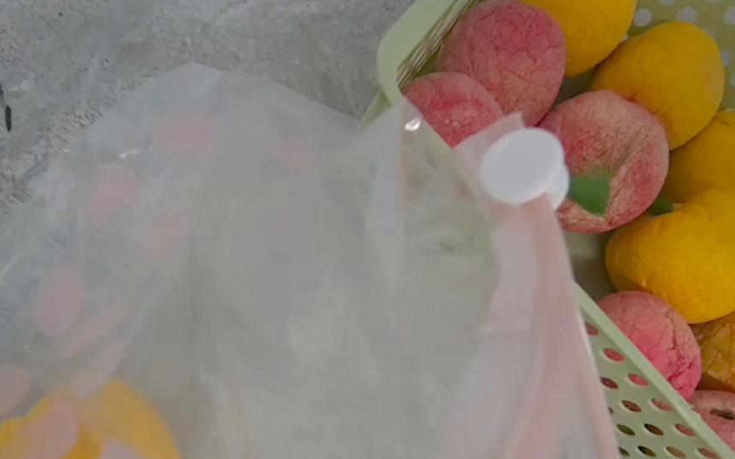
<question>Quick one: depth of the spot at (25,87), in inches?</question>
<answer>Approx. 9.8 inches.</answer>
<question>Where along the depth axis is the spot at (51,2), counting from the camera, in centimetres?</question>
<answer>Approx. 26.7 centimetres.</answer>
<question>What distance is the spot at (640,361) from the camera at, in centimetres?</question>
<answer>Approx. 23.1 centimetres.</answer>
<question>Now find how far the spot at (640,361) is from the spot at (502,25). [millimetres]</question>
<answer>Approx. 156 millimetres.</answer>
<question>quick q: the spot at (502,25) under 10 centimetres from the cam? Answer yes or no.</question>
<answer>No.</answer>
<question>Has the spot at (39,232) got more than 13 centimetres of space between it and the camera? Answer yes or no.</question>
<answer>Yes.</answer>
